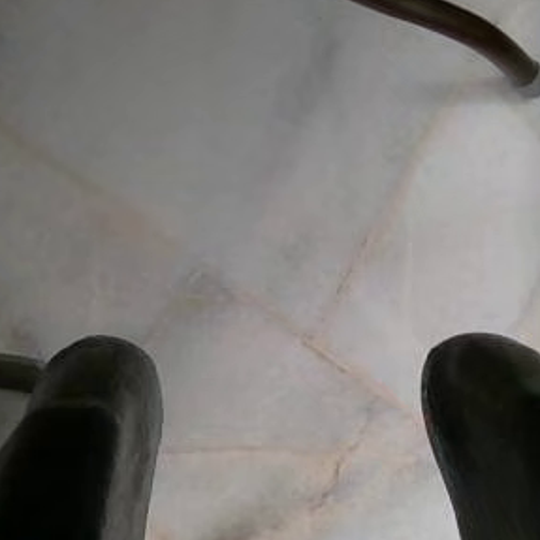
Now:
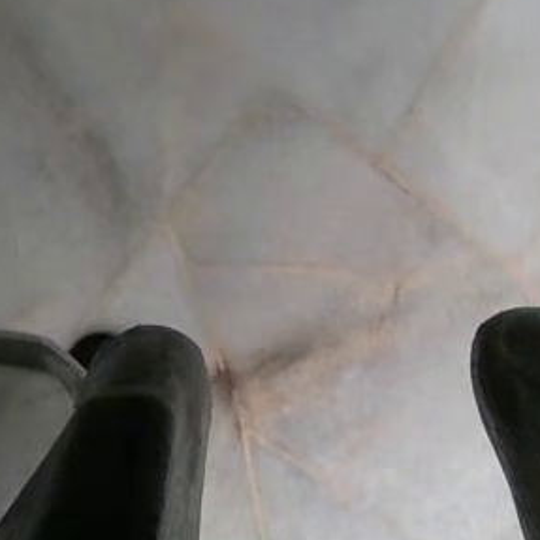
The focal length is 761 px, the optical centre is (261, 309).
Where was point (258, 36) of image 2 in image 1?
[183, 223]
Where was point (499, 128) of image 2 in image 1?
[431, 299]
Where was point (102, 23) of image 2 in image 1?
[24, 220]
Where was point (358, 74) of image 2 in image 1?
[286, 254]
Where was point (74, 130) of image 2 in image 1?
[1, 329]
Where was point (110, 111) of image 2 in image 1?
[36, 308]
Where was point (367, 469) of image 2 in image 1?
out of view
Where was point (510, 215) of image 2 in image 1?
hidden
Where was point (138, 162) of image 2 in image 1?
hidden
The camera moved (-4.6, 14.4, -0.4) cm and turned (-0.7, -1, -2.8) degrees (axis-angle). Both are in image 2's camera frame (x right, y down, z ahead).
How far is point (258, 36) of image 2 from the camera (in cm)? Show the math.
Match in image 1: (183, 223)
Lens distortion: small
Without the rotation = (183, 223) rotated by (0.7, 1, 2.8) degrees = (201, 210)
Disparity in y = 210 − 36 = 174 px
Pixels from centre = 210 − 309 = -99 px
Depth = (focal length × move down − pixels from centre × move ahead) ÷ disparity = (761 × 14.4 − (-99) × (-0.4)) ÷ 174 = (10958.4 − 39.6) ÷ 174 = 10918.8 ÷ 174 = 62.8 cm
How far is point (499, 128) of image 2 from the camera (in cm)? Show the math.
Match in image 1: (431, 299)
Lens distortion: small
Without the rotation = (431, 299) rotated by (0.7, 1, 2.8) degrees = (446, 298)
Disparity in y = 298 − 128 = 170 px
Pixels from centre = 298 − 309 = -11 px
Depth = (focal length × move down − pixels from centre × move ahead) ÷ disparity = (761 × 14.4 − (-11) × (-0.4)) ÷ 170 = (10958.4 − 4.4) ÷ 170 = 10954 ÷ 170 = 64.4 cm
